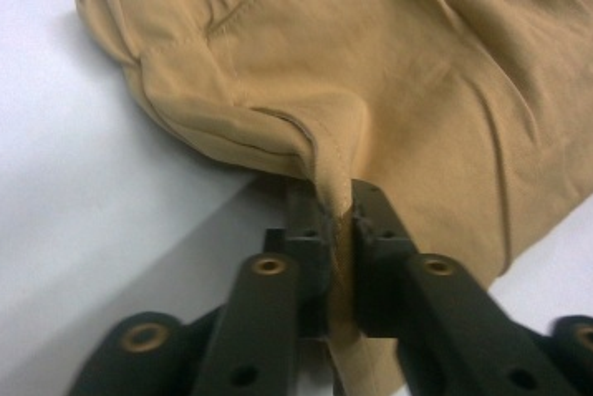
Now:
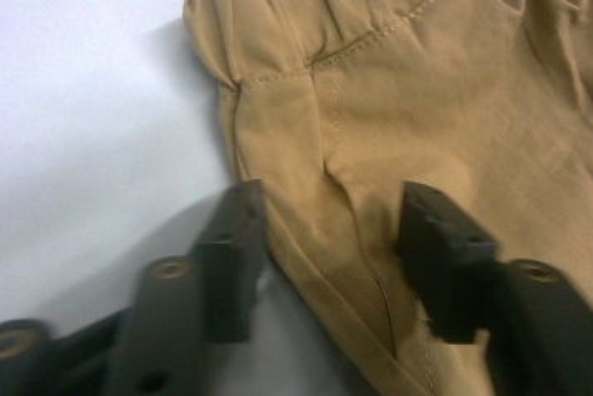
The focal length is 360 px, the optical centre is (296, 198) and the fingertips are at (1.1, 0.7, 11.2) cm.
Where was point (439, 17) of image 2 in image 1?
out of view
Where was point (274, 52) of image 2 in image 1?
[164, 23]
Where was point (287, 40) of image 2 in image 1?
[174, 12]
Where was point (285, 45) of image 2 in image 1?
[173, 16]
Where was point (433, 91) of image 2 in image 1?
[318, 37]
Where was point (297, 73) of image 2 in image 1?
[189, 38]
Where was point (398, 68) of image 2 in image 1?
[280, 21]
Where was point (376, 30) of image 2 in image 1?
out of view
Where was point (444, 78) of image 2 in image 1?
[325, 23]
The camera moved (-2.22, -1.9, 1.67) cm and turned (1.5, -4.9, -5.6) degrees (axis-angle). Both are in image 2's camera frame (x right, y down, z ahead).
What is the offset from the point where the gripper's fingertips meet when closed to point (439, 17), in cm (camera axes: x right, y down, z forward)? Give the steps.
In image 1: out of view, so can't triangulate
Depth ≈ 16.0 cm
Right of the camera = (x − centre x) × depth ÷ focal length = (439 − 296) × 16.0 ÷ 360 = 6.4 cm
Down from the camera = (y − centre y) × depth ÷ focal length = (17 − 198) × 16.0 ÷ 360 = -8.0 cm
From the fingertips = (right, down, depth) − fingertips = (6.4, -8.0, 16.0) − (1.1, 0.7, 11.2) = (5.3, -8.7, 4.8) cm
Between the fingers? no
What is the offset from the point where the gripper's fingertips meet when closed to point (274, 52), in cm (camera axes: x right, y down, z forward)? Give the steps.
In image 1: (164, 23)
Lens distortion: small
With the camera's turn undone = (164, 23) rotated by (-1.5, 4.9, 5.6) degrees = (216, 29)
Shift in x = 216 − 274 = -58 px
Pixels from centre = 216 − 296 = -80 px
Depth = (focal length × move right − pixels from centre × move ahead) ÷ shift = (360 × (-2.22) − (-80) × 1.67) ÷ (-58) = (-799.2 − (-133.6)) ÷ (-58) = -665.6 ÷ (-58) = 11.5 cm
Right of the camera = (x − centre x) × depth ÷ focal length = (274 − 296) × 11.5 ÷ 360 = -0.7 cm
Down from the camera = (y − centre y) × depth ÷ focal length = (52 − 198) × 11.5 ÷ 360 = -4.7 cm
From the fingertips = (right, down, depth) − fingertips = (-0.7, -4.7, 11.5) − (1.1, 0.7, 11.2) = (-1.8, -5.4, 0.3) cm
Between the fingers? no
